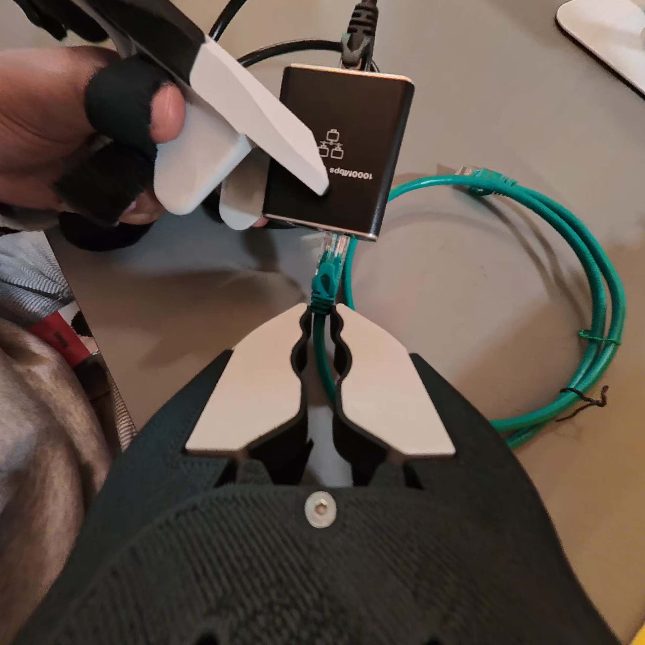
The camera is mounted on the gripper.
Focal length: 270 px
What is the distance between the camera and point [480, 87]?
The depth is 23.6 cm.
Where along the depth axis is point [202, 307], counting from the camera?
Close to 16.4 cm.
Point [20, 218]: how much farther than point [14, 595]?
By about 2.8 cm.
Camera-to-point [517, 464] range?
I'd say 6.3 cm.
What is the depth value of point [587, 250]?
The camera is 17.3 cm from point [587, 250].
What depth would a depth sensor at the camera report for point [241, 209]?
I'd say 15.4 cm.
